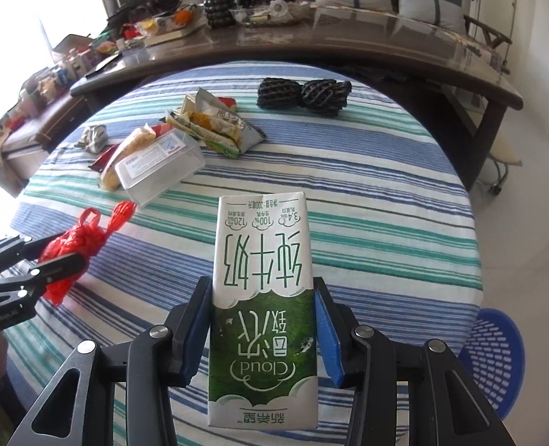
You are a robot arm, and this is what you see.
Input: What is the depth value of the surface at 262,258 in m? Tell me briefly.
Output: Depth: 0.115 metres.
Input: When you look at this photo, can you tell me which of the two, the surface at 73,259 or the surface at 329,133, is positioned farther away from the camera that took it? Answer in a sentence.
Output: The surface at 329,133 is the farther one.
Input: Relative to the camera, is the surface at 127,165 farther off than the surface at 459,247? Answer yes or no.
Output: yes
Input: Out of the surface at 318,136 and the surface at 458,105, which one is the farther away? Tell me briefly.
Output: Probably the surface at 458,105.
